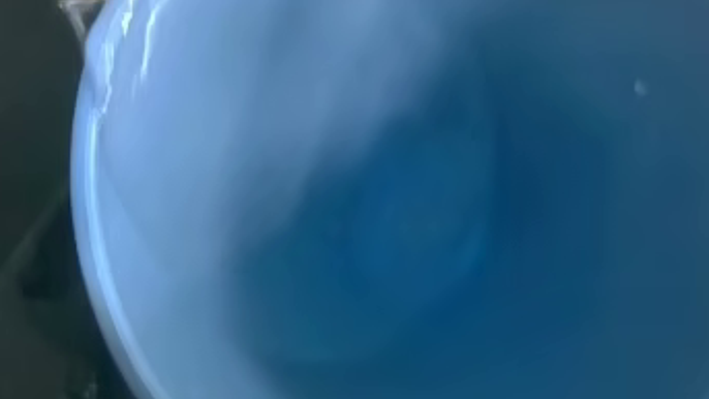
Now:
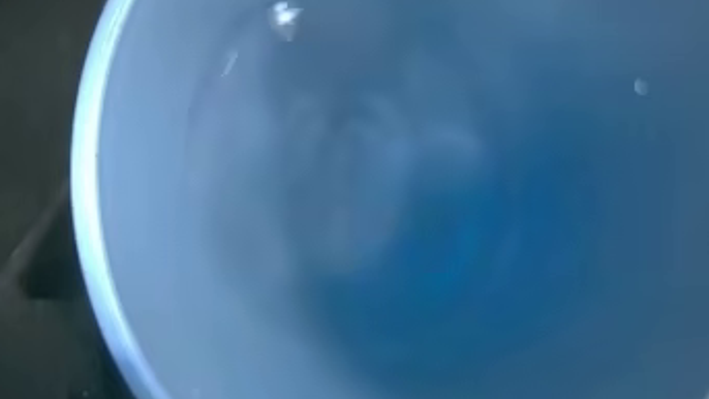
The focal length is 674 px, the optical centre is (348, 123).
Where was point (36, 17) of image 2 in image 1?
out of view
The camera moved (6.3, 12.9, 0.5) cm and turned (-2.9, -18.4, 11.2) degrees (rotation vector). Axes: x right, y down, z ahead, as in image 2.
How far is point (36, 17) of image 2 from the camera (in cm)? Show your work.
In image 1: out of view, so can't triangulate
Depth by eye: about 26.0 cm
